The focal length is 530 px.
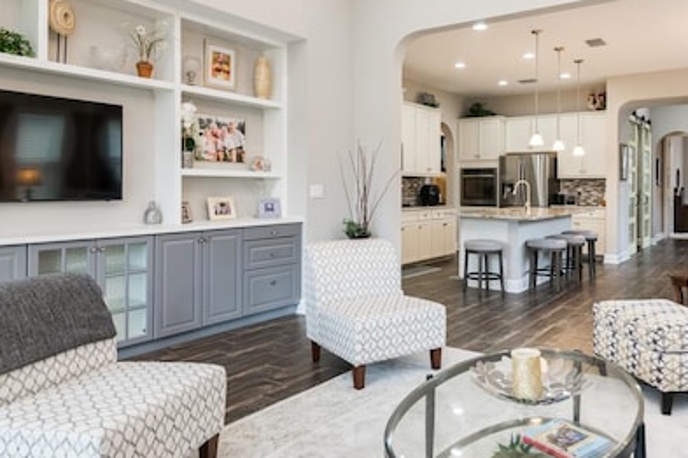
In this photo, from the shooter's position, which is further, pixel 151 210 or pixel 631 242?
pixel 631 242

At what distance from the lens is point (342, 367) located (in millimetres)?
3585

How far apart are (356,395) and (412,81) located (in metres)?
6.69

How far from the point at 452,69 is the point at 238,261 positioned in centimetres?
492

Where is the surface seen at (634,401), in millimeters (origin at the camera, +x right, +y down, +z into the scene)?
(1028, 611, 1773)

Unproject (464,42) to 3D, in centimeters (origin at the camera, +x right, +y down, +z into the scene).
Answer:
(152, -233, 647)

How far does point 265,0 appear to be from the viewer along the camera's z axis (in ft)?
15.2

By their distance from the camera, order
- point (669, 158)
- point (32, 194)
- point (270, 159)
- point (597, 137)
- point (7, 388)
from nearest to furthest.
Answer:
1. point (7, 388)
2. point (32, 194)
3. point (270, 159)
4. point (597, 137)
5. point (669, 158)

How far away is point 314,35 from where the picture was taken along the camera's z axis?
5037 millimetres

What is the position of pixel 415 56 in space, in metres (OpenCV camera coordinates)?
(1.02, -2.41, 7.33)

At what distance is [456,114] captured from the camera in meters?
9.92

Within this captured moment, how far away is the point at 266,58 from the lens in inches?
205

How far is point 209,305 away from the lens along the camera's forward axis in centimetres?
443

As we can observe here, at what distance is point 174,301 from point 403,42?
305cm

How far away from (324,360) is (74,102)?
8.05 ft

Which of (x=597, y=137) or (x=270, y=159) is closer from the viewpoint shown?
(x=270, y=159)

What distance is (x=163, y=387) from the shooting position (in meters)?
2.14

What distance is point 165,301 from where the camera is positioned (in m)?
4.18

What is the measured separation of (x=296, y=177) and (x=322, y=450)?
3084 mm

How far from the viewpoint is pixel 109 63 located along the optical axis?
164 inches

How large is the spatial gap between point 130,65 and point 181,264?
1.56 metres

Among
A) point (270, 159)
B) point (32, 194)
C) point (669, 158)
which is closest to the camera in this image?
point (32, 194)

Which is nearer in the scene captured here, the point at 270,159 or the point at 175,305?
the point at 175,305
